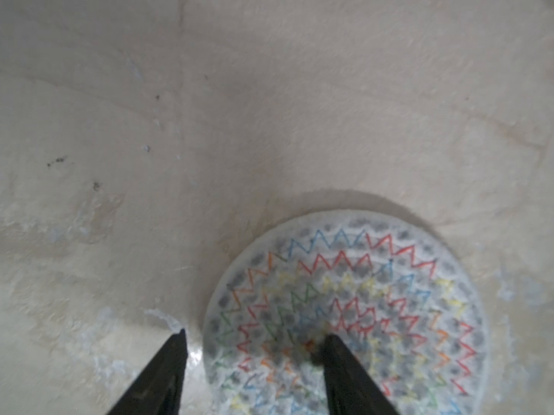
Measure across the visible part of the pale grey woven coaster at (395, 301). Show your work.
Actual size: about 10.7 cm
Edges: (204, 325), (486, 325)
Size in the image = 486 - 204 = 282 px
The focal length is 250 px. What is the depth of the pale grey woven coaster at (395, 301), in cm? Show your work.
Depth = focal length * actual size / size in the image = 250 * 10.7 / 282 = 9.5 cm
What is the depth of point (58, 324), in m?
0.108
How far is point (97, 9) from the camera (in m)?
0.093
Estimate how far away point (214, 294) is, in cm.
9.7
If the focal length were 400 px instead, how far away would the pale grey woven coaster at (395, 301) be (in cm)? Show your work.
Depth = focal length * actual size / size in the image = 400 * 10.7 / 282 = 15.2 cm
